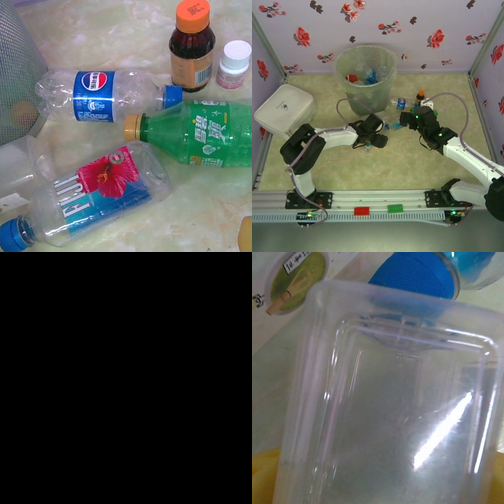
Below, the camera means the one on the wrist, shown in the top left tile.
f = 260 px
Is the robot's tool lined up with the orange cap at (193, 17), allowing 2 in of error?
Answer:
No.
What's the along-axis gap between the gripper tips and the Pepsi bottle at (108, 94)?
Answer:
7.4 in.
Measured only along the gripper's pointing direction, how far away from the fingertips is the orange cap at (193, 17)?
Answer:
6.9 in.
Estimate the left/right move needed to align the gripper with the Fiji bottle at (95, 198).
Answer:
Left: 0.3 in.
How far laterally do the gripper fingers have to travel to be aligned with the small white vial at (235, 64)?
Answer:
Right: 5.1 in.
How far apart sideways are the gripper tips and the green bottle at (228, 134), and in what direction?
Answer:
Right: 3.9 in.
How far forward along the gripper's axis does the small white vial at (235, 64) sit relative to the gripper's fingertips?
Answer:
7.6 in.
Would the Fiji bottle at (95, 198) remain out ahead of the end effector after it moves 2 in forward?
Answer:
Yes.
